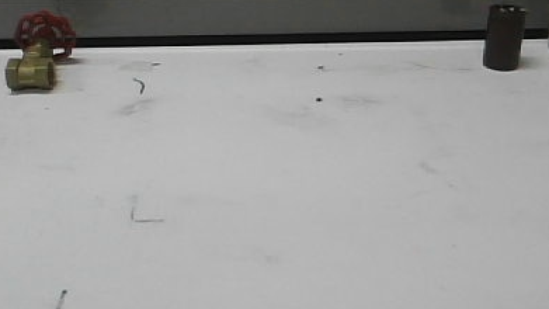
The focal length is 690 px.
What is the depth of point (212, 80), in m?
0.589
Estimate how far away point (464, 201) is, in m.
0.418
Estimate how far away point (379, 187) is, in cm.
43.2
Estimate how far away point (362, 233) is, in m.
0.389
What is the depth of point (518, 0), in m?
0.656
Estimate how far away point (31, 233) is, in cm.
39.5
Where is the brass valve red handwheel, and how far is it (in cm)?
(47, 40), 60.2 cm
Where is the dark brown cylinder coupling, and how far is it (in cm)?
(503, 40), 57.8 cm
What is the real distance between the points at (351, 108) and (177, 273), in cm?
22.0
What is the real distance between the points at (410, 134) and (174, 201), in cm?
17.8
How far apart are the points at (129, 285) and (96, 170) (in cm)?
12.2
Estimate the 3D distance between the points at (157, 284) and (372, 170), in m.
0.165
